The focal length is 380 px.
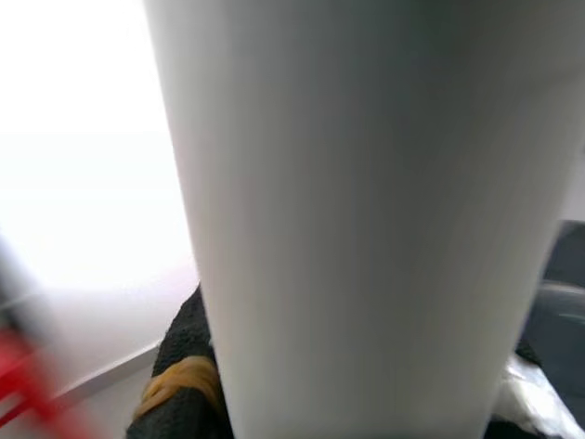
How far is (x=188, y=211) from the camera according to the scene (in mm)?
62

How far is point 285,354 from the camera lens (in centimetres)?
6.0

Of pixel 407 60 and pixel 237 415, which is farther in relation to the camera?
pixel 237 415

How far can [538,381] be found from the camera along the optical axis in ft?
0.222

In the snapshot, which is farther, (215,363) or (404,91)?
(215,363)

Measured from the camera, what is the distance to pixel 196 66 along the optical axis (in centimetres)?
4.9

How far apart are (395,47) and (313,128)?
0.013m

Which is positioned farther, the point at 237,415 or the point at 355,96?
the point at 237,415

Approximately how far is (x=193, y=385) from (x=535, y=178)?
0.064 meters

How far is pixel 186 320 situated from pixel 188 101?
0.145ft

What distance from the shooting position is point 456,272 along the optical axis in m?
0.052

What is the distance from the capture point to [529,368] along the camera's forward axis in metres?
0.069

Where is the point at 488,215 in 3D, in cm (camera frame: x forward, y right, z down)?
(5.0, 2.6, 0.0)

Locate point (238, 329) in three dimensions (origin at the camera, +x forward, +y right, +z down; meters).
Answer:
(0.063, -0.009, 0.019)

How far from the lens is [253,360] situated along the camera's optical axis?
0.208 ft

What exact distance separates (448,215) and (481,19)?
0.076 ft

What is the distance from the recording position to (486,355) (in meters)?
0.061

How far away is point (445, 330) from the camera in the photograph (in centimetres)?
5.6

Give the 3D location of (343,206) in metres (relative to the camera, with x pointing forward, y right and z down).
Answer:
(0.049, 0.007, -0.002)

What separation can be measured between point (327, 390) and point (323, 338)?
1.1 centimetres
